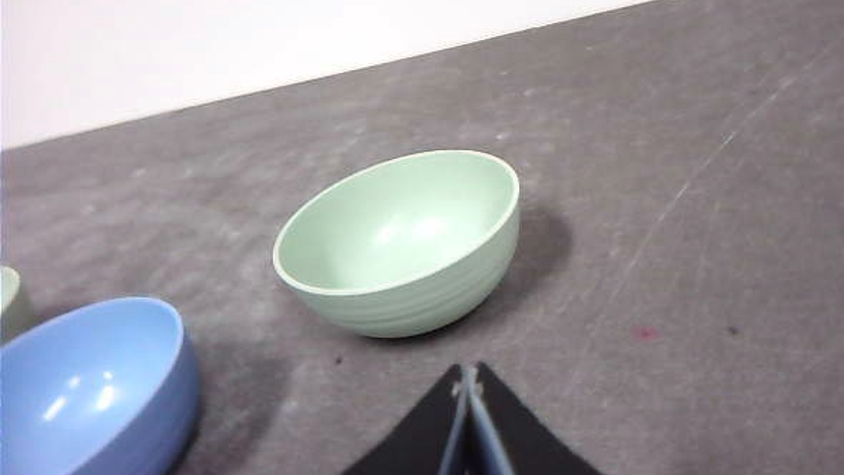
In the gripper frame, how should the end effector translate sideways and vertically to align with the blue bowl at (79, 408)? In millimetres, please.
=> 214 mm to the left / 135 mm down
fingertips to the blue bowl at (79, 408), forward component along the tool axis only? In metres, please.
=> 0.187 m
